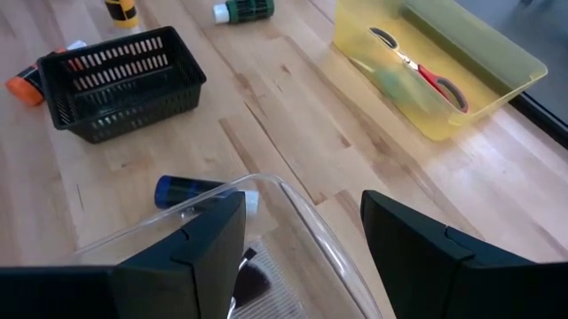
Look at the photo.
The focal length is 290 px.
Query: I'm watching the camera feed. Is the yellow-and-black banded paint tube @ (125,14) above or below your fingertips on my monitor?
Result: above
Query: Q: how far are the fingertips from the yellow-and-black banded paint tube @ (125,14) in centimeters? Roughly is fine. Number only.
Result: 42
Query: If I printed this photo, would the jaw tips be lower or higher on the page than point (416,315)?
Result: higher
